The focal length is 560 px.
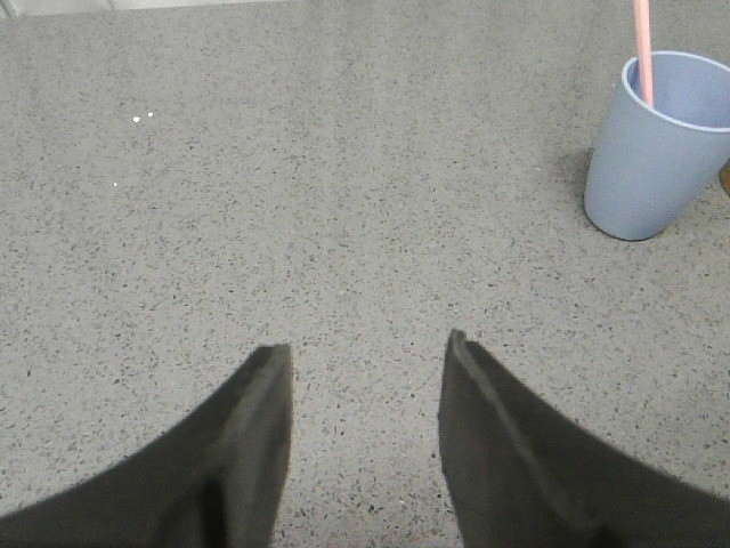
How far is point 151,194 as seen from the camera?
40.0cm

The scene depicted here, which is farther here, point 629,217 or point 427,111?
point 427,111

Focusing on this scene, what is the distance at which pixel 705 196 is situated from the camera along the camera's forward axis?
0.42m

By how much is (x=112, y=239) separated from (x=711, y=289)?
391mm

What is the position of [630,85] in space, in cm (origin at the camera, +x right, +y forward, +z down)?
(16.1, 34.4, -10.0)

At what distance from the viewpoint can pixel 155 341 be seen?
32.4cm

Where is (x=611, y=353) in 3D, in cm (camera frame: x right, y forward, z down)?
(14.4, 33.0, 6.1)

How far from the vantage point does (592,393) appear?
314 mm

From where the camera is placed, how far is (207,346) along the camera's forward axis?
323 millimetres

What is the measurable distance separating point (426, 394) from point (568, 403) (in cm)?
7.8

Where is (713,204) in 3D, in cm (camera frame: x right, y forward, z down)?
(25.5, 41.4, -3.2)

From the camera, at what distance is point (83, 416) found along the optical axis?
0.965 feet

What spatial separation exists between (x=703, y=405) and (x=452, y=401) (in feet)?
0.89

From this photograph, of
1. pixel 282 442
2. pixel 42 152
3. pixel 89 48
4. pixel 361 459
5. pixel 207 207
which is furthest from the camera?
pixel 89 48

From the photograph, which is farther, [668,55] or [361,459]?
[668,55]

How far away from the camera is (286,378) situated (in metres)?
0.11

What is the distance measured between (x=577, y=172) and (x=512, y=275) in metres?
0.12

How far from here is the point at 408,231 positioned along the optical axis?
0.39 meters

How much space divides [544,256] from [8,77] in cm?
46.6

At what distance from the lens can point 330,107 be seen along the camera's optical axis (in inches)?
18.65

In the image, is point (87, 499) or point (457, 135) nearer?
point (87, 499)

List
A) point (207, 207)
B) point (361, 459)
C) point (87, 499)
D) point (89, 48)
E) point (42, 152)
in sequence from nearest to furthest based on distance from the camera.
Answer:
point (87, 499) < point (361, 459) < point (207, 207) < point (42, 152) < point (89, 48)

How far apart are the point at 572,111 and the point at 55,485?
0.45 m
